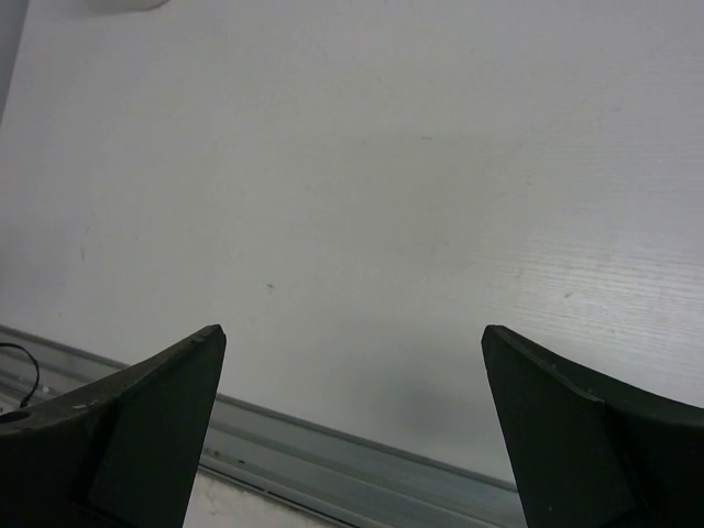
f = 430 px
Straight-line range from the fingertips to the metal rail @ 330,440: 272 millimetres.
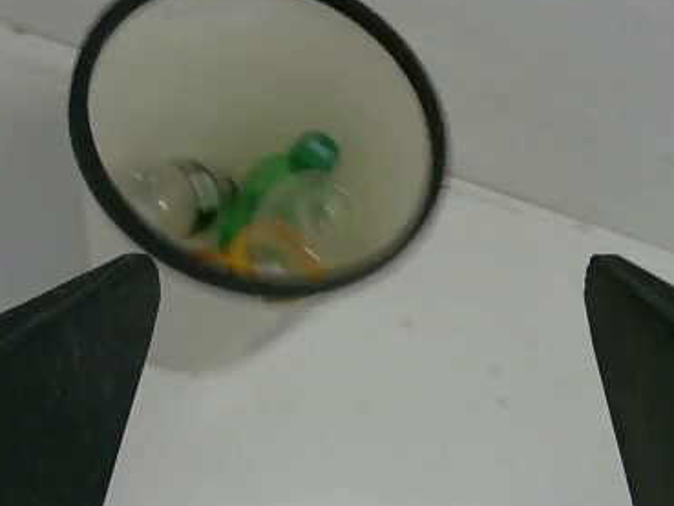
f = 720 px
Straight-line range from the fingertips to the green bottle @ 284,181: 324 millimetres.
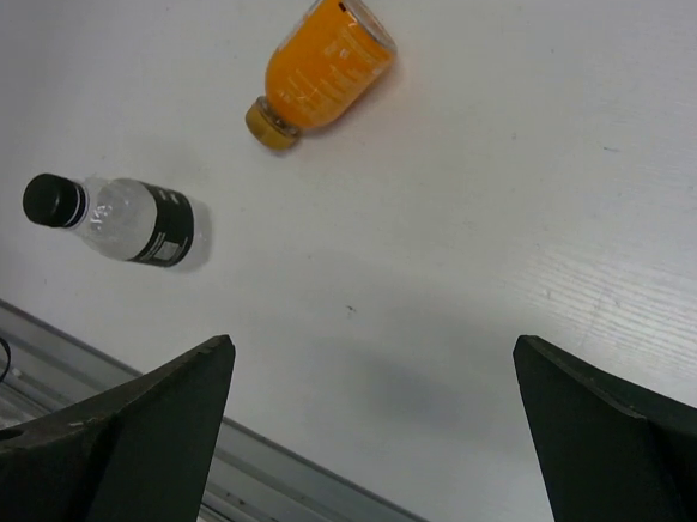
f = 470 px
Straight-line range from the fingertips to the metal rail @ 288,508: 260 millimetres.
